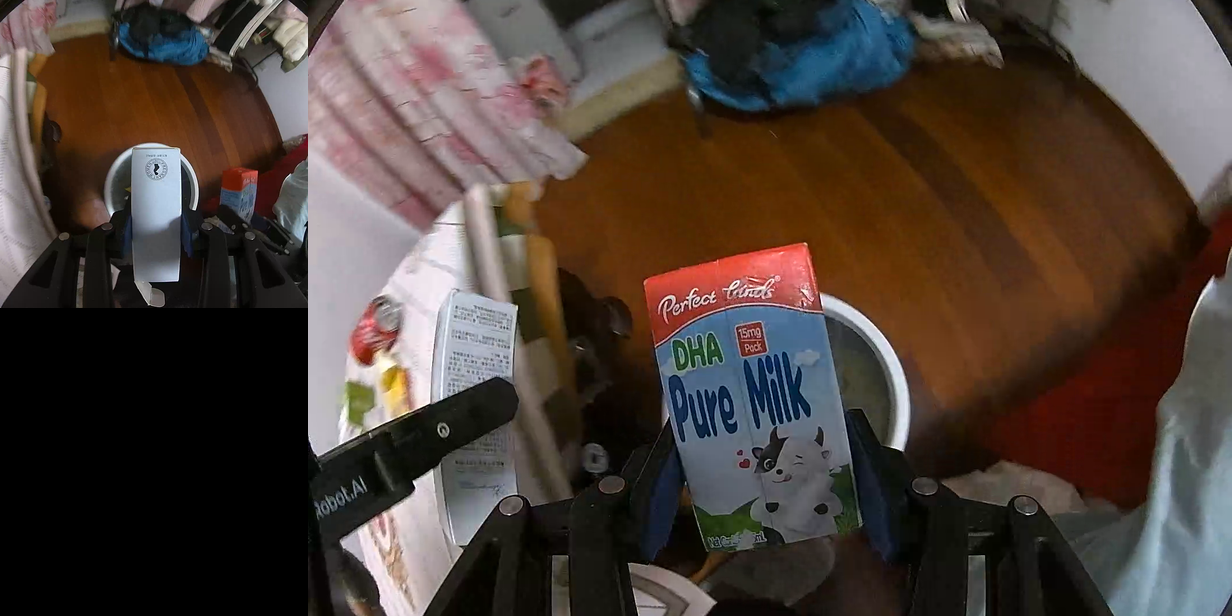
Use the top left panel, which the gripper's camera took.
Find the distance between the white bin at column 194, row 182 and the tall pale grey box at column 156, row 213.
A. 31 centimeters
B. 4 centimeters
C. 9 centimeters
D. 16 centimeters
A.
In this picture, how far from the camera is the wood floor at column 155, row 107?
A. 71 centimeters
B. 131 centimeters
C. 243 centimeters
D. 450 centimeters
A.
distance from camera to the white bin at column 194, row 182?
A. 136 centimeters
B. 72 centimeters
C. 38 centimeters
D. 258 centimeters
C.
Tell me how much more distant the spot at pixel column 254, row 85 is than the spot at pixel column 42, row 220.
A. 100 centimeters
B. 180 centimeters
A.
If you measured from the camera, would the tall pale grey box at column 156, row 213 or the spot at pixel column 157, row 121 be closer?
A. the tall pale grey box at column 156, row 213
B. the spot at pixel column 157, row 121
A.
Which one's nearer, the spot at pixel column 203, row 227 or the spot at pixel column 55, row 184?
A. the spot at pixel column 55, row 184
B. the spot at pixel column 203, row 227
B.
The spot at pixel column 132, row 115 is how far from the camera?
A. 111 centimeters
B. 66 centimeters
B.
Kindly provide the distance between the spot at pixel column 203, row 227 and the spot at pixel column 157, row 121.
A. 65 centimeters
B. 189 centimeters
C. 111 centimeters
A.
